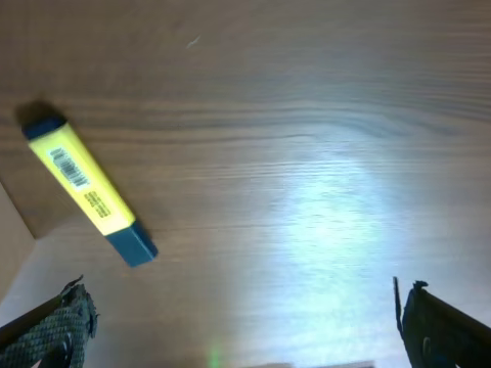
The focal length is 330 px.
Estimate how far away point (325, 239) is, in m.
0.277
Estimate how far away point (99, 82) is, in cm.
18.9
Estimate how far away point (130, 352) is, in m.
0.326
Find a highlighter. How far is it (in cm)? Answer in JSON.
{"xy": [56, 144], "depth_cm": 19.0}
